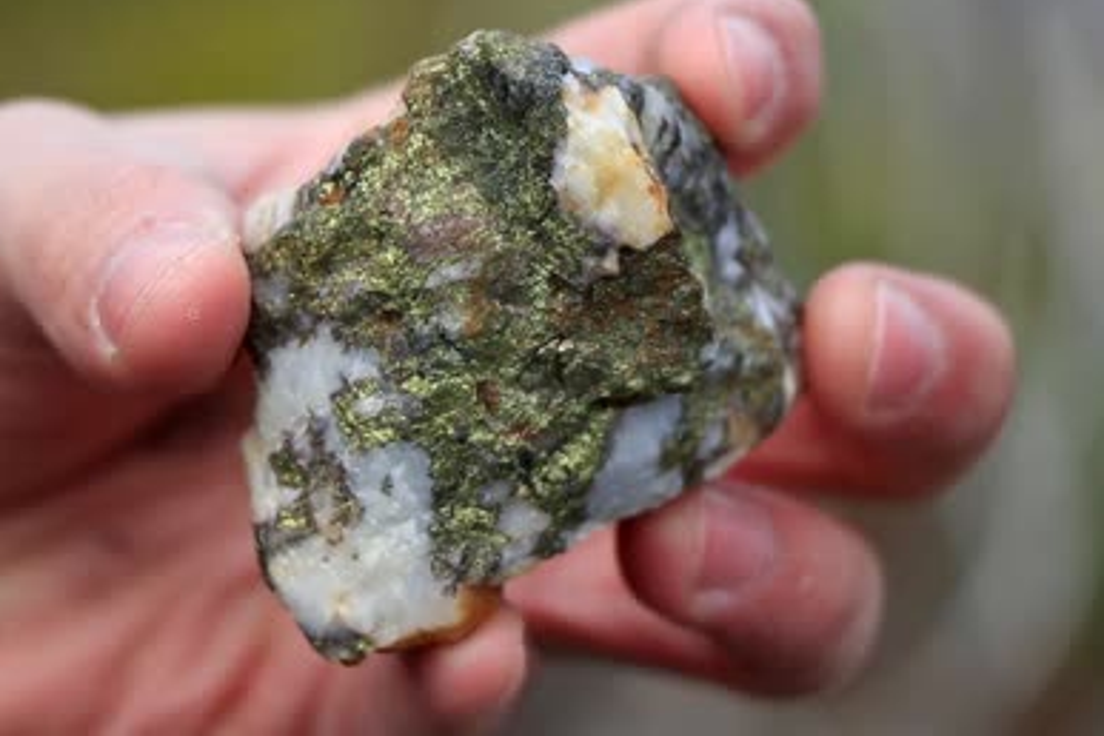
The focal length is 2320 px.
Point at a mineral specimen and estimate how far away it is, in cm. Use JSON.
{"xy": [497, 340], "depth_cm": 22.7}
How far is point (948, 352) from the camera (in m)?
0.277
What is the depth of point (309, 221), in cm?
22.8
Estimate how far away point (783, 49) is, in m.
0.268
